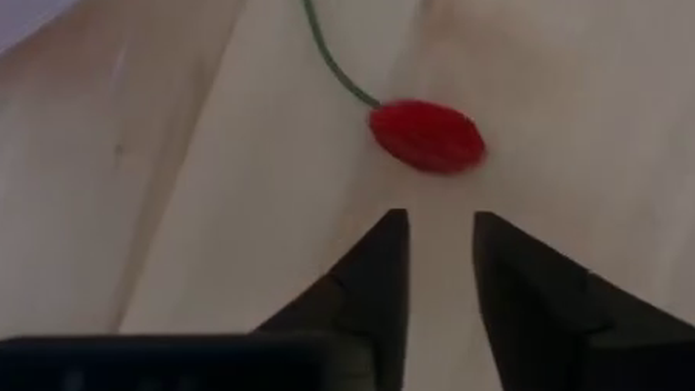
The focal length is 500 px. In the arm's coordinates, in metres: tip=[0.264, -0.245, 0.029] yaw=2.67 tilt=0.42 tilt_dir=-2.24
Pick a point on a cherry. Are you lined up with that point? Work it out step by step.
Cherry: at (425, 135)
Where the gripper would land: (419, 223)
Offset right in the picture ≈ 0.000 m
Offset up in the picture ≈ 0.026 m
Picture right, in the arm's axes = (cos(yaw), sin(yaw)) = (cos(2.67), sin(2.67)) = (-0.891, 0.454)
Picture up, in the arm's axes = (-sin(yaw), cos(yaw)) = (-0.454, -0.891)
Move = offset right × picture right + offset up × picture up = 0.000 × (-0.891, 0.454) + 0.026 × (-0.454, -0.891) = (-0.012, -0.023) m
Target = tip + move = (0.264, -0.245) + (-0.012, -0.023) = (0.252, -0.268) m
Distance to move = √((-0.012)² + (-0.023)²) = 0.026 m
Lined up (within 0.02 m)? 0.026 ≥ 0.02, so no
